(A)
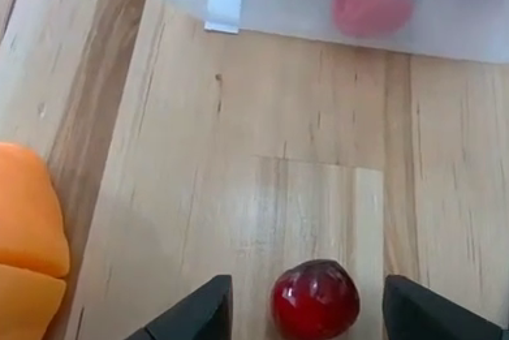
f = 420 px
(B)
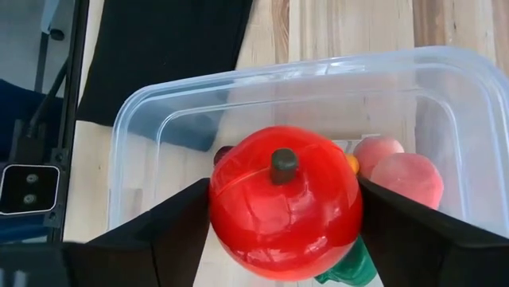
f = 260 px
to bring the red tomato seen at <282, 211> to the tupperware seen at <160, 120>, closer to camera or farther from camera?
farther
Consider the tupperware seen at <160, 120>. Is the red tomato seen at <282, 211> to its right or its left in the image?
right
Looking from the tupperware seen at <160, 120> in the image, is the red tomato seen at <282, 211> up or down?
down
